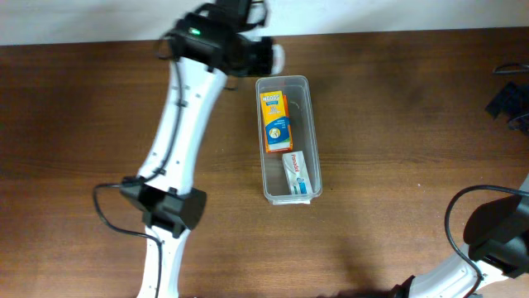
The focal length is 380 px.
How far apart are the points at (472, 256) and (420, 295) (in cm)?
16.6
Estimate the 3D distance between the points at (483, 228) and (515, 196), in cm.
6.5
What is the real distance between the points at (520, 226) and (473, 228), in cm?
7.6
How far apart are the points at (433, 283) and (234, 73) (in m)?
0.49
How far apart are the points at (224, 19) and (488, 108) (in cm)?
52.0
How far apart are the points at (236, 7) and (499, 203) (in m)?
0.45
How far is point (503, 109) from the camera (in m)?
0.68
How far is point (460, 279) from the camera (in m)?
0.57
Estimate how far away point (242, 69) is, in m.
0.66
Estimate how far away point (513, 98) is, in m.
0.68
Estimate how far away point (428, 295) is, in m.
0.64
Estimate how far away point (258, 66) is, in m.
0.67
